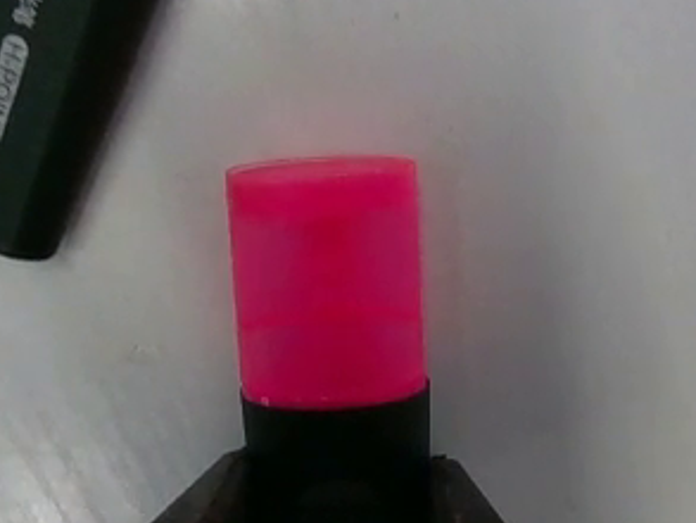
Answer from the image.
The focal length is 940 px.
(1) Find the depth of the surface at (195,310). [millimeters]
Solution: 140 millimeters.
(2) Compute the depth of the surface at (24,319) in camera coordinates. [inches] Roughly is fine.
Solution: 5 inches.
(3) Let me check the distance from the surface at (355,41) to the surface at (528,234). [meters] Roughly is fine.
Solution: 0.04 meters.
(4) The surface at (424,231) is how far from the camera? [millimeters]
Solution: 138 millimeters.
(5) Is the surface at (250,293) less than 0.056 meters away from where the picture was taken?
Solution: Nope.
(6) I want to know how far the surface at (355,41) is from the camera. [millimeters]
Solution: 131 millimeters.
